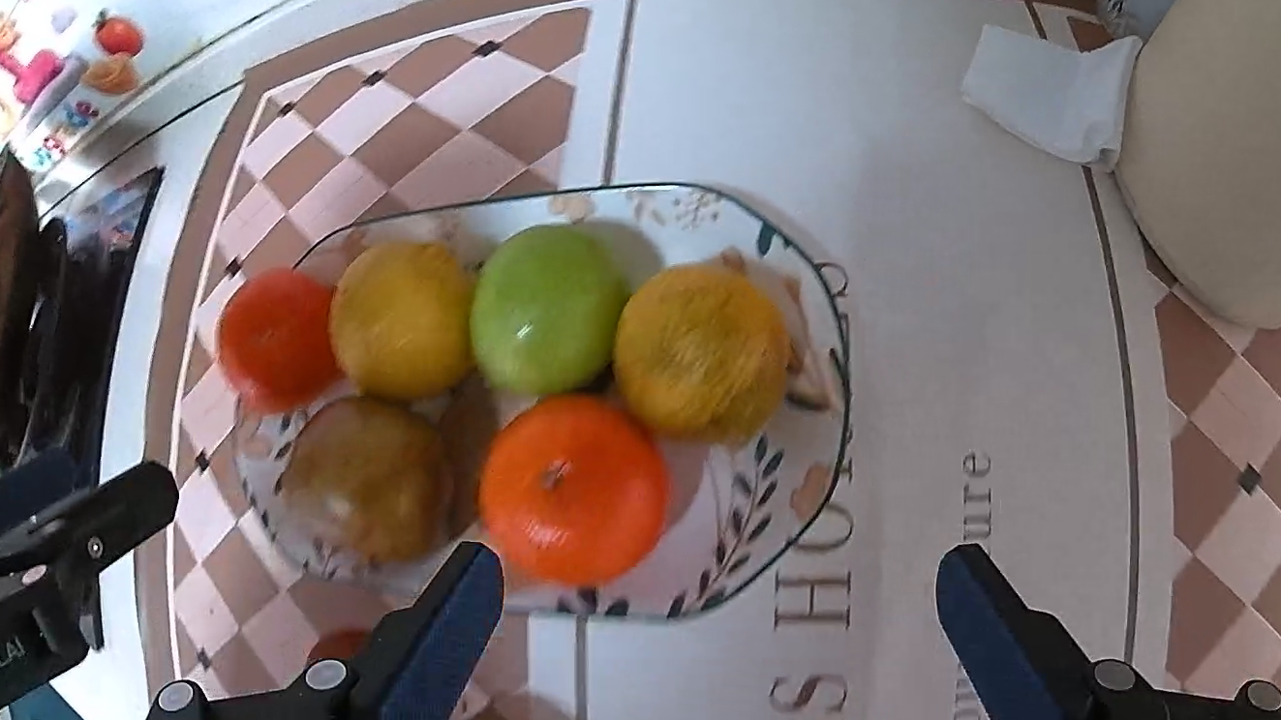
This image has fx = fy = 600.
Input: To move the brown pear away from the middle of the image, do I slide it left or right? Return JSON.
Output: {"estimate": "left"}
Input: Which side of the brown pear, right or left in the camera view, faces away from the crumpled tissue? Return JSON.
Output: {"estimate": "left"}
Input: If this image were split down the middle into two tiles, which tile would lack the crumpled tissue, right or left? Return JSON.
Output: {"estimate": "left"}
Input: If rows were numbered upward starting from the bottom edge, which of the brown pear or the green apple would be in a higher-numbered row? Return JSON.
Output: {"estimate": "the green apple"}
